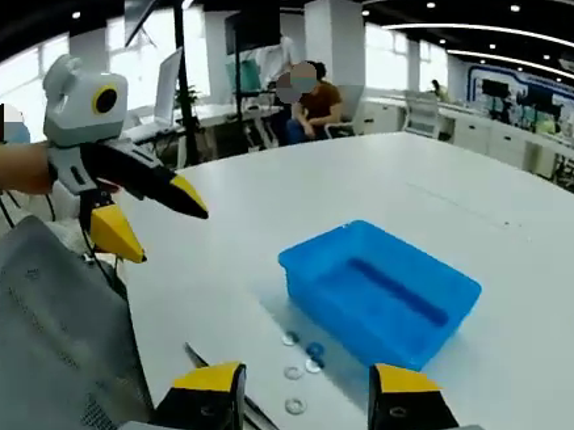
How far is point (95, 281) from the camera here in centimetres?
24.8

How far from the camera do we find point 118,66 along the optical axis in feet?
9.695

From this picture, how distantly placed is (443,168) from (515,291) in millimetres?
505

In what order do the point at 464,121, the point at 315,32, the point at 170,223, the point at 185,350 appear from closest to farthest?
1. the point at 185,350
2. the point at 170,223
3. the point at 464,121
4. the point at 315,32

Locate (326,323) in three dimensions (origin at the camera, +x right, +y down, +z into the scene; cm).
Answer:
(3.5, 9.7, 23.4)

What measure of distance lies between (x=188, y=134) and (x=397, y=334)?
0.889m

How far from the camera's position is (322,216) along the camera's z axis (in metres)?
0.443

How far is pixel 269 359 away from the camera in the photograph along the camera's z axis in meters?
0.216

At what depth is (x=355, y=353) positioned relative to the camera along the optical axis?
0.688 ft

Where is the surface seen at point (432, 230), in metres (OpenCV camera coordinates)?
(0.228, 0.022, 0.393)

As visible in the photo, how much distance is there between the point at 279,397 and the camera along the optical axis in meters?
0.182

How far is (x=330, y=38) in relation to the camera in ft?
10.843

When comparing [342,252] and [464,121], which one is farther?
[464,121]

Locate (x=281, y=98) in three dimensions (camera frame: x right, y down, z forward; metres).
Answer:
(-0.054, -0.971, 2.174)

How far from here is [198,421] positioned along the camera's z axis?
0.194 ft

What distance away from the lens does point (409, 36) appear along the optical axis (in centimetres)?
462.0

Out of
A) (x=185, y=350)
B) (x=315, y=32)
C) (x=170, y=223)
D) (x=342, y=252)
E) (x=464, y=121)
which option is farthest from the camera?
(x=315, y=32)

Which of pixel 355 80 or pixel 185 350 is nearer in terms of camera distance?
pixel 185 350

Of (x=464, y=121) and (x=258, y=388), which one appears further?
(x=464, y=121)

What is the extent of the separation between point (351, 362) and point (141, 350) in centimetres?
19.9

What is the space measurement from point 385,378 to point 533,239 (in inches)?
19.19

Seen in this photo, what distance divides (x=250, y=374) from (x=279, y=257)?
11.3cm

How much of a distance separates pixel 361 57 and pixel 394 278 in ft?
14.192
